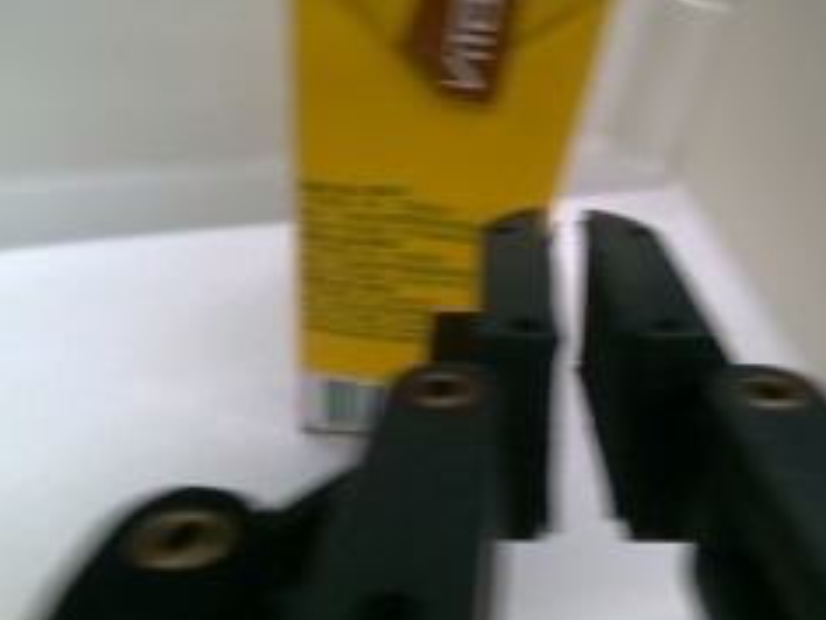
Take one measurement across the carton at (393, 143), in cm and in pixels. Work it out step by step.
Real size ≈ 4.1 cm
Edges: (295, 143), (565, 143)
Size in pixels = 565 - 295 = 270 px
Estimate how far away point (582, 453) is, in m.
0.17
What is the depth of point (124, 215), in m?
0.20
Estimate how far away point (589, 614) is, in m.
0.15
